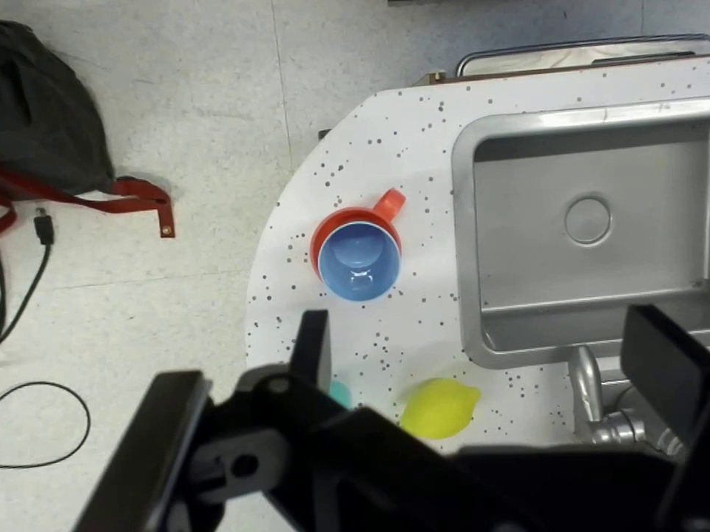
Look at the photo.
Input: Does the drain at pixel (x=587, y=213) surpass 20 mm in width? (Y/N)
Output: Y.
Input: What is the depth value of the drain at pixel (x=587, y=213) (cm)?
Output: About 44.5 cm from the camera.
